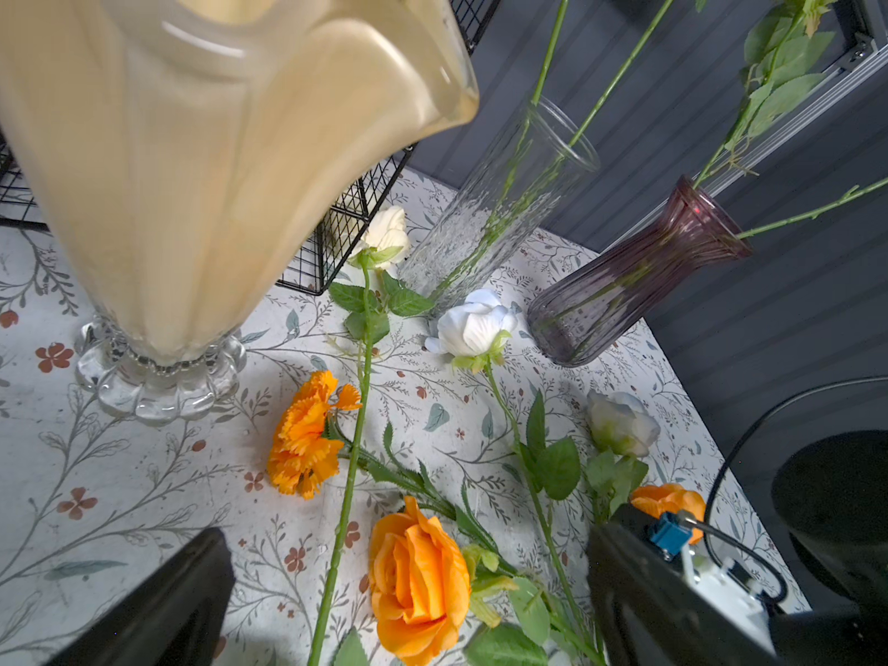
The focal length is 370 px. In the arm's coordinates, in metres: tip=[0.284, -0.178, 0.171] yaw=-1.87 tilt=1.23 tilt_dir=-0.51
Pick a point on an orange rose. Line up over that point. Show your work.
Orange rose: pixel (419, 572)
Where the gripper would land: (261, 611)
Error right in the image ≈ 0.057 m
Error up in the image ≈ 0.011 m
Image right, in the arm's axes = (cos(yaw), sin(yaw)) = (cos(-1.87), sin(-1.87)) = (-0.295, -0.956)
Image up, in the arm's axes = (-sin(yaw), cos(yaw)) = (0.956, -0.295)
Move = error right · image right + error up · image up = 0.057 · (-0.295, -0.956) + 0.011 · (0.956, -0.295) = (-0.006, -0.058) m
New position = tip + move = (0.284, -0.178) + (-0.006, -0.058) = (0.278, -0.236) m
Length of the move = √((-0.006)² + (-0.058)²) = 0.058 m
Lined up already (within 0.02 m)? 0.058 ≥ 0.02, so no
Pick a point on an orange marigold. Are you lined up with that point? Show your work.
Orange marigold: pixel (304, 461)
Where the gripper would land: (261, 611)
Error right in the image ≈ 0.000 m
Error up in the image ≈ 0.064 m
Image right, in the arm's axes = (cos(yaw), sin(yaw)) = (cos(-1.87), sin(-1.87)) = (-0.295, -0.956)
Image up, in the arm's axes = (-sin(yaw), cos(yaw)) = (0.956, -0.295)
Move = error right · image right + error up · image up = 0.000 · (-0.295, -0.956) + 0.064 · (0.956, -0.295) = (0.061, -0.019) m
New position = tip + move = (0.284, -0.178) + (0.061, -0.019) = (0.345, -0.197) m
Length of the move = √(0.061² + (-0.019)²) = 0.064 m
Lined up (within 0.02 m)? 0.064 ≥ 0.02, so no
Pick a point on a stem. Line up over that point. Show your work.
Stem: pixel (356, 447)
Where the gripper would land: (261, 611)
Error right in the image ≈ 0.040 m
Error up in the image ≈ 0.089 m
Image right, in the arm's axes = (cos(yaw), sin(yaw)) = (cos(-1.87), sin(-1.87)) = (-0.295, -0.956)
Image up, in the arm's axes = (-sin(yaw), cos(yaw)) = (0.956, -0.295)
Move = error right · image right + error up · image up = 0.040 · (-0.295, -0.956) + 0.089 · (0.956, -0.295) = (0.073, -0.064) m
New position = tip + move = (0.284, -0.178) + (0.073, -0.064) = (0.357, -0.242) m
Length of the move = √(0.073² + (-0.064)²) = 0.097 m
Lined up already (within 0.02 m)? 0.097 ≥ 0.02, so no
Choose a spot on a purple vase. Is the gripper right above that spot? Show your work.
Purple vase: pixel (585, 311)
Where the gripper would land: (261, 611)
Error right in the image ≈ 0.291 m
Error up in the image ≈ 0.278 m
Image right, in the arm's axes = (cos(yaw), sin(yaw)) = (cos(-1.87), sin(-1.87)) = (-0.295, -0.956)
Image up, in the arm's axes = (-sin(yaw), cos(yaw)) = (0.956, -0.295)
Move = error right · image right + error up · image up = 0.291 · (-0.295, -0.956) + 0.278 · (0.956, -0.295) = (0.180, -0.360) m
New position = tip + move = (0.284, -0.178) + (0.180, -0.360) = (0.464, -0.538) m
Length of the move = √(0.180² + (-0.360)²) = 0.402 m
Lined up (within 0.02 m)? 0.402 ≥ 0.02, so no
